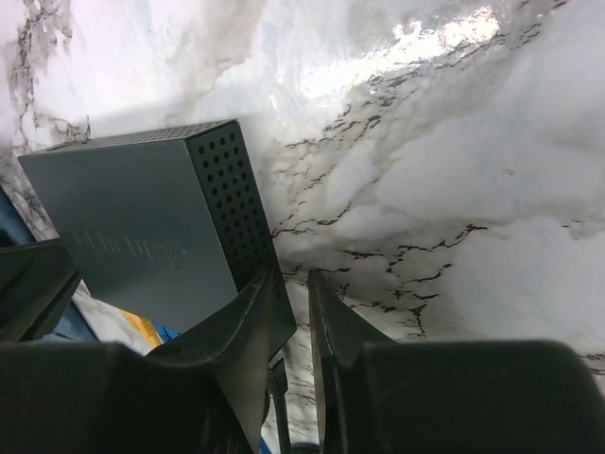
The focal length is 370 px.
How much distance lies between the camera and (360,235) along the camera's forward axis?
12.9 cm

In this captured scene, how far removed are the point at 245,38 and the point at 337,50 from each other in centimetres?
3.4

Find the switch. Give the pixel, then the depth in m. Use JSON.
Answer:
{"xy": [142, 227], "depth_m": 0.162}

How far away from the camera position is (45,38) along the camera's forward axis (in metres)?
0.18

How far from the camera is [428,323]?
13.0 centimetres

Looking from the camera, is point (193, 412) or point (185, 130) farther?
point (185, 130)

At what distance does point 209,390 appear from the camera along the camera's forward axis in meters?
0.06

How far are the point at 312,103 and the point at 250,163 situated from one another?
3.8cm

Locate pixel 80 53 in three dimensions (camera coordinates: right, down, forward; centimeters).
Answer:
(-10.5, -8.2, 17.2)

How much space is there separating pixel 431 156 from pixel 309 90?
42 millimetres

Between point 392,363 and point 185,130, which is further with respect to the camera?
point 185,130

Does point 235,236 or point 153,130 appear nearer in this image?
point 235,236

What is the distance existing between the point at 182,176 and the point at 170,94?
44 mm

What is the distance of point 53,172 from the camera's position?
190mm

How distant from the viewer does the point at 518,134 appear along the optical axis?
88mm

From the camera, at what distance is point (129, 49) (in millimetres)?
151

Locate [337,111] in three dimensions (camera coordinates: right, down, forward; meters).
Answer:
(0.010, -0.036, 0.112)

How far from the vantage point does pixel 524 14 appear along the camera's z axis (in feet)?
0.25
